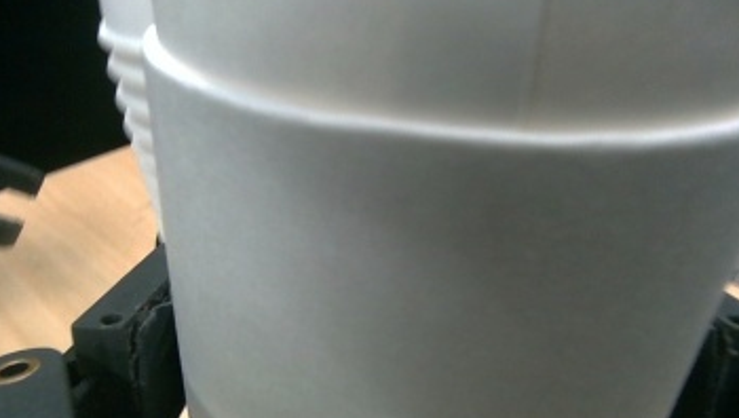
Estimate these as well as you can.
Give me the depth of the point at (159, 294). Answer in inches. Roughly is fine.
About 3 in.
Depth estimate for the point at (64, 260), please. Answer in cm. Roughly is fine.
About 42 cm.
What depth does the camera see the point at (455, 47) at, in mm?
About 35 mm.
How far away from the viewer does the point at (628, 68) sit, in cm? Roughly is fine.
About 4 cm.
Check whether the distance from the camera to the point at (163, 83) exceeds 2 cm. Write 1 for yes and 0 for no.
1
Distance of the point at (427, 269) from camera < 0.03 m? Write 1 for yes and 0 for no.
0
